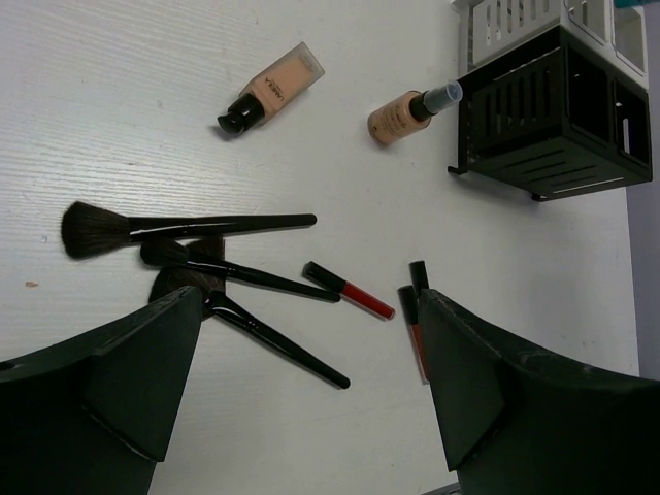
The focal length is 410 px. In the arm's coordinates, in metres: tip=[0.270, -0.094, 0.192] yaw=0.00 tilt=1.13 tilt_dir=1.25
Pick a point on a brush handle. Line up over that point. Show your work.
Brush handle: at (219, 303)
Spot straight below the gripper: (182, 303)
Offset right in the picture ≈ 0.025 m
Offset up in the picture ≈ 0.000 m
Picture right, in the arm's axes = (cos(yaw), sin(yaw)) = (cos(0.00), sin(0.00)) = (1.000, 0.000)
Picture up, in the arm's axes = (-sin(yaw), cos(yaw)) = (0.000, 1.000)
Move = offset right · picture right + offset up · picture up = 0.025 · (1.000, 0.000) + 0.000 · (0.000, 1.000) = (0.025, 0.000) m
Target = tip + move = (0.270, -0.094) + (0.025, 0.000) = (0.295, -0.094) m
Length of the move = √(0.025² + 0.000²) = 0.025 m
Already lined up (within 0.02 m)? 0.025 ≥ 0.02, so no
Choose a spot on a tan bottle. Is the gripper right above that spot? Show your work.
Tan bottle: at (296, 71)
Spot straight below the gripper: (182, 303)
Offset right in the picture ≈ 0.070 m
Offset up in the picture ≈ 0.187 m
Picture right, in the arm's axes = (cos(yaw), sin(yaw)) = (cos(0.00), sin(0.00)) = (1.000, 0.000)
Picture up, in the arm's axes = (-sin(yaw), cos(yaw)) = (0.000, 1.000)
Move = offset right · picture right + offset up · picture up = 0.070 · (1.000, 0.000) + 0.187 · (0.000, 1.000) = (0.070, 0.187) m
Target = tip + move = (0.270, -0.094) + (0.070, 0.187) = (0.340, 0.093) m
Length of the move = √(0.070² + 0.187²) = 0.200 m
Lined up (within 0.02 m)? 0.200 ≥ 0.02, so no
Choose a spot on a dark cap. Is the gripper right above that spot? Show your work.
Dark cap: at (245, 110)
Spot straight below the gripper: (182, 303)
Offset right in the picture ≈ 0.032 m
Offset up in the picture ≈ 0.146 m
Picture right, in the arm's axes = (cos(yaw), sin(yaw)) = (cos(0.00), sin(0.00)) = (1.000, 0.000)
Picture up, in the arm's axes = (-sin(yaw), cos(yaw)) = (0.000, 1.000)
Move = offset right · picture right + offset up · picture up = 0.032 · (1.000, 0.000) + 0.146 · (0.000, 1.000) = (0.032, 0.146) m
Target = tip + move = (0.270, -0.094) + (0.032, 0.146) = (0.302, 0.052) m
Length of the move = √(0.032² + 0.146²) = 0.149 m
Lined up (within 0.02 m)? 0.149 ≥ 0.02, so no
